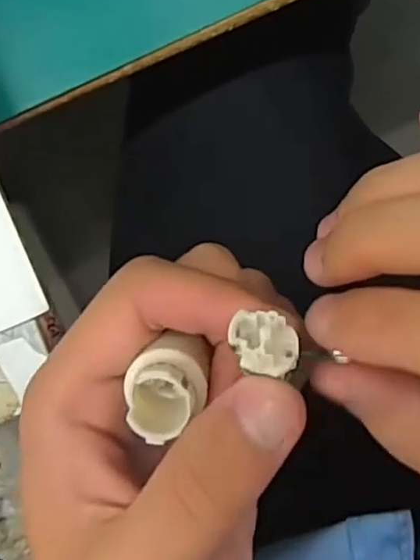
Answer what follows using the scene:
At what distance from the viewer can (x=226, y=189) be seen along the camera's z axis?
1.015 ft

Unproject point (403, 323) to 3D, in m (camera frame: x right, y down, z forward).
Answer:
(0.040, 0.008, 0.126)

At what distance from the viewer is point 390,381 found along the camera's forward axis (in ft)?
0.466

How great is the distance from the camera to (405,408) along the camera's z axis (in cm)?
14.5

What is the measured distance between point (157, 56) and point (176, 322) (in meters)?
0.120

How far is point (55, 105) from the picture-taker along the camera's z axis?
0.811ft

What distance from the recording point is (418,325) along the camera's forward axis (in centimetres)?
12.4

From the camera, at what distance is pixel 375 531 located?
28.9 centimetres

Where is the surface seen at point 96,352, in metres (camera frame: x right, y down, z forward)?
(-0.029, 0.017, 0.167)

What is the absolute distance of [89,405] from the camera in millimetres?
169

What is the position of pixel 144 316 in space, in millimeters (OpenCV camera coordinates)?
(-16, 8, 164)

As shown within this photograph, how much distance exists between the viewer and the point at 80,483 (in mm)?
169

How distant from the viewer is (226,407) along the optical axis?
0.473 ft
